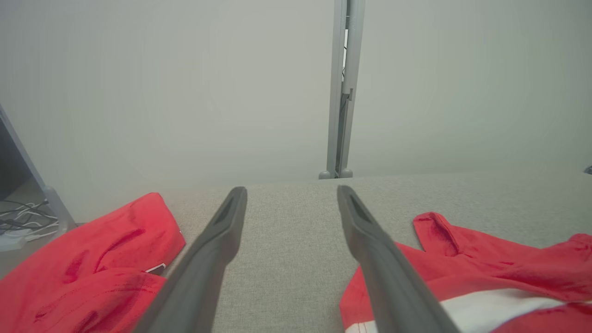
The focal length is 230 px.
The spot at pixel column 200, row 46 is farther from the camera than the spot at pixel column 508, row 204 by 21 centimeters.
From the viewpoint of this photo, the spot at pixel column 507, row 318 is 19 centimeters away.
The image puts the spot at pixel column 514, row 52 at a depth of 62 centimeters.
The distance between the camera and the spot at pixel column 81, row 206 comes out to 79 centimeters.
